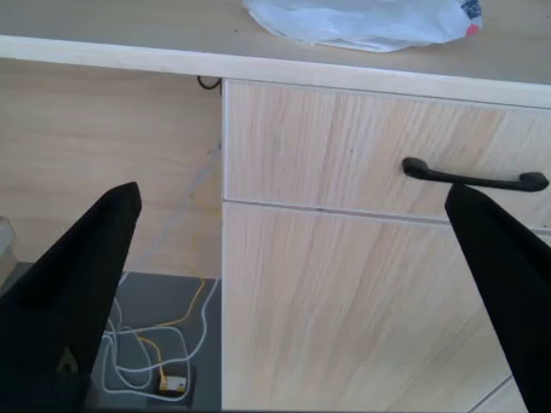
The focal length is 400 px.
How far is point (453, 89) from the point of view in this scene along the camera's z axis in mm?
312

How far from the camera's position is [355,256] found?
445 millimetres

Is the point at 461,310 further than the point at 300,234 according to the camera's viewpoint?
Yes

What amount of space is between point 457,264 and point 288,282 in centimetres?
19.1

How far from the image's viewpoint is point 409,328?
544 mm

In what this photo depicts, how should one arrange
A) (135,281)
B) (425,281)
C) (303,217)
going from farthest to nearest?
(135,281) → (425,281) → (303,217)

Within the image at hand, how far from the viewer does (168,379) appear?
1.05 m

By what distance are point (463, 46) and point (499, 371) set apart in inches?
20.07

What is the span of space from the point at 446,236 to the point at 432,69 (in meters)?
0.18

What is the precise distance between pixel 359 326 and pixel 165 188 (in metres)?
0.66

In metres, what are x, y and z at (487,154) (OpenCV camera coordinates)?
(0.185, -0.046, 0.352)

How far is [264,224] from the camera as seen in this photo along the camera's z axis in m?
0.41

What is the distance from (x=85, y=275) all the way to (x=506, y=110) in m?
0.34

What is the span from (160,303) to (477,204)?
1.19m

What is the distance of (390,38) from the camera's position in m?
0.31

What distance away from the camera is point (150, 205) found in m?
1.07

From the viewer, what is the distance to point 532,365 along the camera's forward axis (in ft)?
0.28

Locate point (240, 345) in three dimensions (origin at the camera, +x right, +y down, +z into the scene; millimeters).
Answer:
(-53, 208, 594)

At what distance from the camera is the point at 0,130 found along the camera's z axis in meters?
0.92

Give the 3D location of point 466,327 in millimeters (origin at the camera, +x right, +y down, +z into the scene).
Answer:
(255, 162, 535)

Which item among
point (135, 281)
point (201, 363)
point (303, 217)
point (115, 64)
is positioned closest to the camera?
point (115, 64)

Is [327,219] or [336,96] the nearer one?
[336,96]

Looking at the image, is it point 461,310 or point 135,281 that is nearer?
point 461,310
